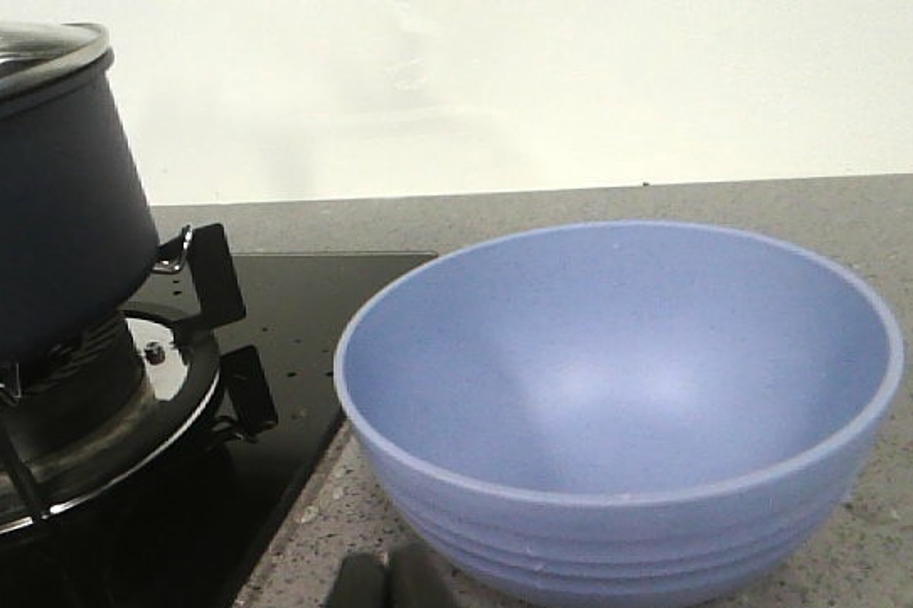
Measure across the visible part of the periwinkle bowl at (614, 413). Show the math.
True size ≈ 12.0 cm
Edges: (349, 417), (881, 417)
Size in the image = 881 - 349 = 532 px
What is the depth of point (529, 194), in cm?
52.4
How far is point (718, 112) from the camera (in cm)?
49.5
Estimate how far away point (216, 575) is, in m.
0.27
